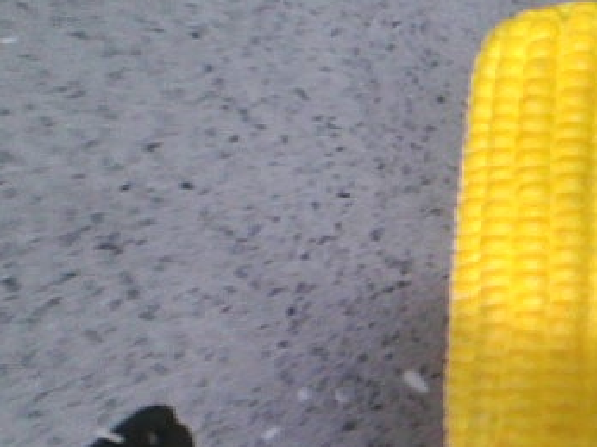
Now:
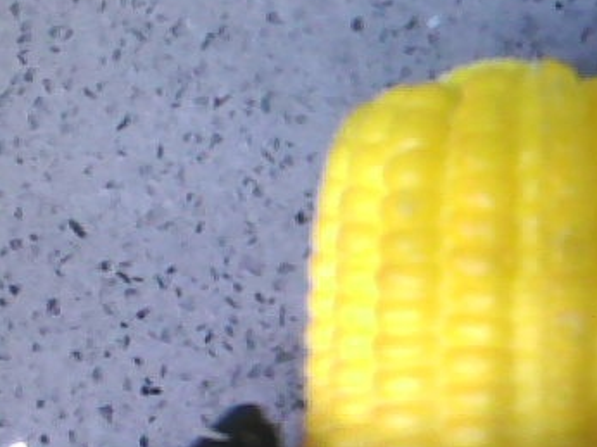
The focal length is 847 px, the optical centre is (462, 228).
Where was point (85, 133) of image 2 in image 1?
[311, 36]
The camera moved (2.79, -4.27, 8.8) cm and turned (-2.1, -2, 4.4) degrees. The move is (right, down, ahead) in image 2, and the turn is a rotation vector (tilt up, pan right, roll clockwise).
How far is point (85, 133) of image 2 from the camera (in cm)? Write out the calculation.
In image 1: (311, 36)
Lens distortion: small
Corrected for the turn = (311, 36) rotated by (2.1, 2, -4.4) degrees = (325, 15)
Shift in x = 325 - 85 = 240 px
Pixels from centre = 325 - 462 = -137 px
Depth = (focal length × move right - pixels from centre × move ahead) / shift = (847 × 2.79 - (-137) × 8.8) / 240 = (2363.13 - (-1205.6)) / 240 = 3568.73 / 240 = 14.9 cm
